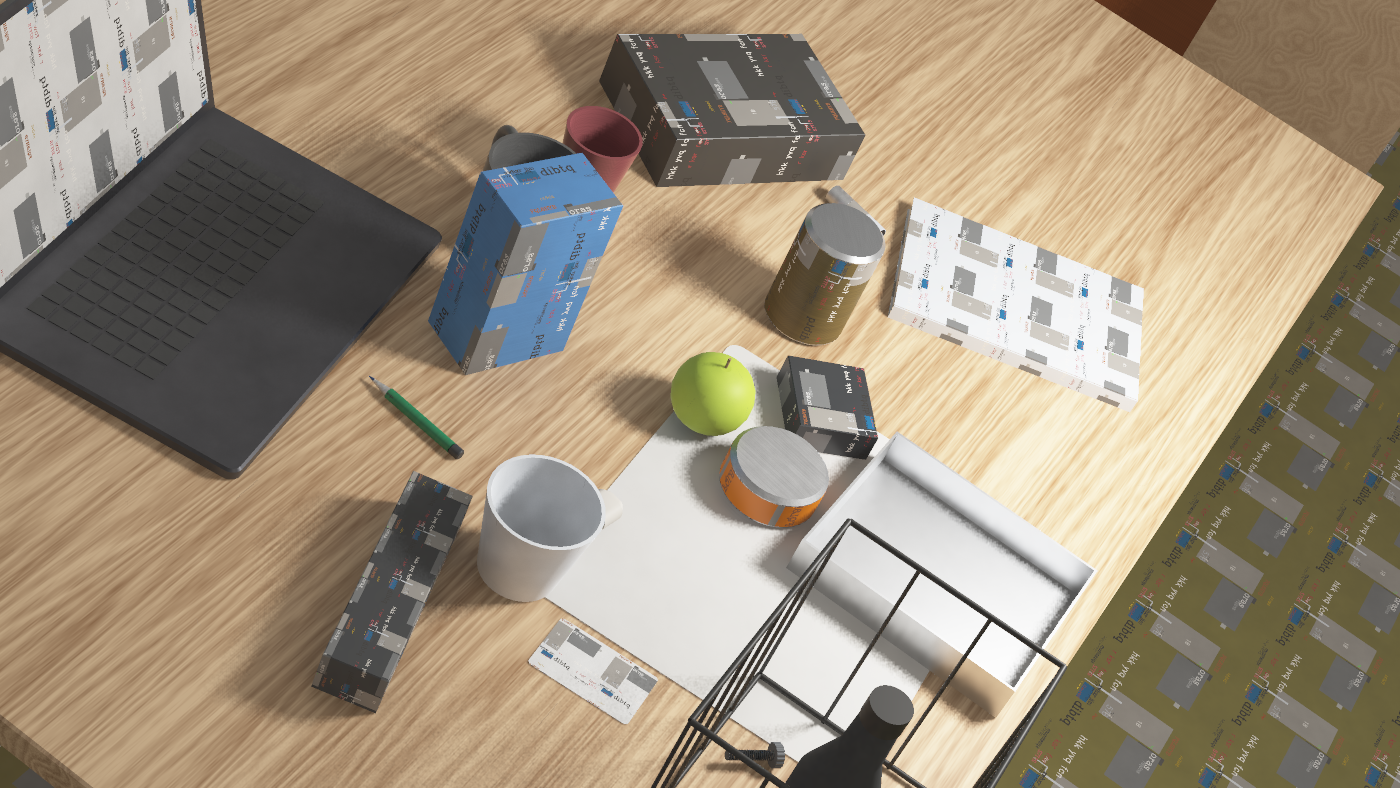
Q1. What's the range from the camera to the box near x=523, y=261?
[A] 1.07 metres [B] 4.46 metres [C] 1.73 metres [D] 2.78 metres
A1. C

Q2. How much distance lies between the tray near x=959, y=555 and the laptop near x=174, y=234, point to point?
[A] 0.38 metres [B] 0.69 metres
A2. B

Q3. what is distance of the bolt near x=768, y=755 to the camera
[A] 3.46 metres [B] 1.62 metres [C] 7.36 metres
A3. B

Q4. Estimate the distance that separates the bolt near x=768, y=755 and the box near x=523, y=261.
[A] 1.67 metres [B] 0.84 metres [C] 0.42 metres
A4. C

